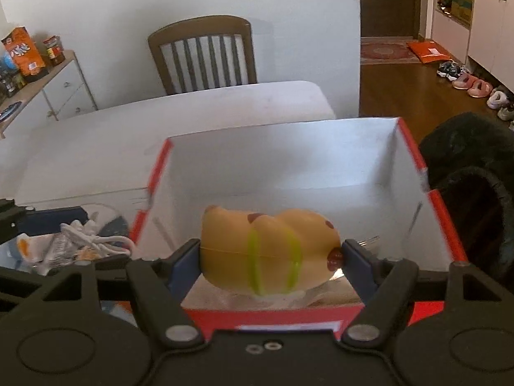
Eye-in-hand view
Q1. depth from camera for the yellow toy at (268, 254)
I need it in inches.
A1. 4.7 in

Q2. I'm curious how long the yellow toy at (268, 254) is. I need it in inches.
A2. 2.2 in

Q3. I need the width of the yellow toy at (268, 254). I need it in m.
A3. 0.034 m

